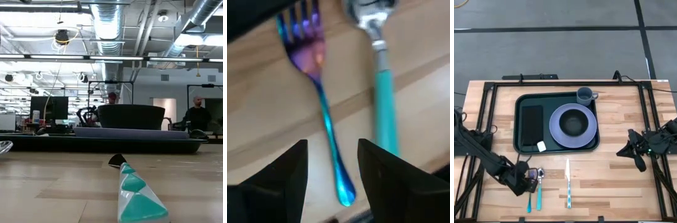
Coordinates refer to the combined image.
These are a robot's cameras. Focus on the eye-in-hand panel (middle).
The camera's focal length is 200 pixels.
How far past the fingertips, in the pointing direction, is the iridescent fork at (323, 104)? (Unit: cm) 3.9
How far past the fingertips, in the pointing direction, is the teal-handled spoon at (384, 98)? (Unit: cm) 4.9
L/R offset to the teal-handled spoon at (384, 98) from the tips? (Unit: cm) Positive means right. +4.0
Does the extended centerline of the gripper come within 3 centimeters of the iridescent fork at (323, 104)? yes
